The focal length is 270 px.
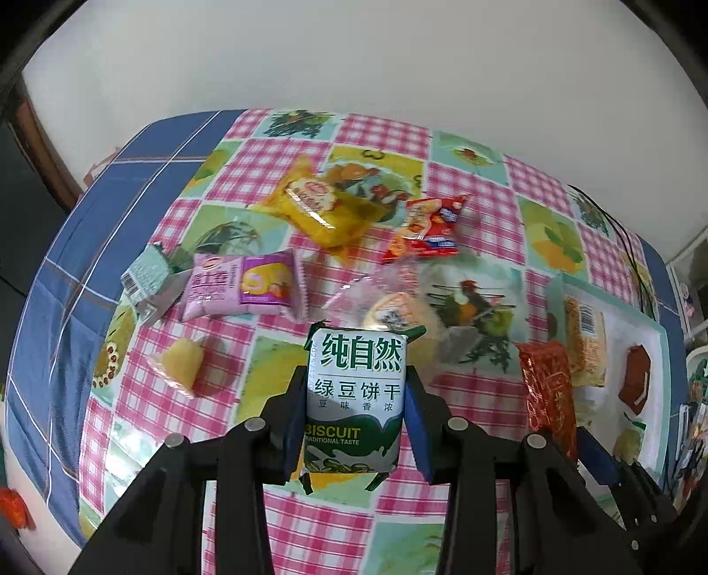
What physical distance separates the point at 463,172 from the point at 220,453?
1.210 ft

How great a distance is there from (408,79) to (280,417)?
42.3 centimetres

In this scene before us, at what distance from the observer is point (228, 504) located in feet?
0.146

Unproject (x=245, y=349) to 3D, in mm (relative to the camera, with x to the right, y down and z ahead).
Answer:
(-87, 37, 207)

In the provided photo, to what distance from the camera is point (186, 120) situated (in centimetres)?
36.0

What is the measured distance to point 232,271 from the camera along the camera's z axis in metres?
0.193

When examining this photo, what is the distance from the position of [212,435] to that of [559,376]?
25.9 centimetres

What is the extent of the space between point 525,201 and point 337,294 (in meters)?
0.285

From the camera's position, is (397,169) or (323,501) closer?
(323,501)

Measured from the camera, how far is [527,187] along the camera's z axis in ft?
1.007

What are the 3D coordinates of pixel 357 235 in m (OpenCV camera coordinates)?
(0.004, -0.059, 0.233)

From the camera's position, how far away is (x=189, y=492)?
1.97 inches

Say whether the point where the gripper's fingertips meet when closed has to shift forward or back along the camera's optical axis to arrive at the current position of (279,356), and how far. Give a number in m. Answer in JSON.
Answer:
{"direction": "forward", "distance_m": 0.076}

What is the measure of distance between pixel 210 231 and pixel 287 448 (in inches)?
9.89

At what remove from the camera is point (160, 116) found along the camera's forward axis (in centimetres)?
37.5

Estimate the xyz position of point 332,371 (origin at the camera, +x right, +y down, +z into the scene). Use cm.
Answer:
(-0.8, 2.7, 10.5)

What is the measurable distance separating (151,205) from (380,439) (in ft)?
1.221

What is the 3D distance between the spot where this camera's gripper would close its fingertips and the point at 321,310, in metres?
0.101

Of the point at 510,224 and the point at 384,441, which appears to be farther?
the point at 510,224

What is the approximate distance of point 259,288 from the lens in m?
0.191

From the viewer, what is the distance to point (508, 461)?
6.2cm

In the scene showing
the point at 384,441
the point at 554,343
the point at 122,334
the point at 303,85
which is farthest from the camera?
the point at 303,85

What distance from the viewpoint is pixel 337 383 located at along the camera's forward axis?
10.4cm

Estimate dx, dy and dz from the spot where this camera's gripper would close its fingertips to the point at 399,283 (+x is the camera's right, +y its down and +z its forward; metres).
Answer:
(0.032, -0.048, 0.052)

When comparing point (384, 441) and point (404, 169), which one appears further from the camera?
point (404, 169)

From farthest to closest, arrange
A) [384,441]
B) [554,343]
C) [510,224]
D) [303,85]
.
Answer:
[303,85] > [510,224] > [554,343] > [384,441]

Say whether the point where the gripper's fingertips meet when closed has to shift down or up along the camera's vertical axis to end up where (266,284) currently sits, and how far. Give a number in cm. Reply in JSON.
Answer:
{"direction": "up", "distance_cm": 4.9}
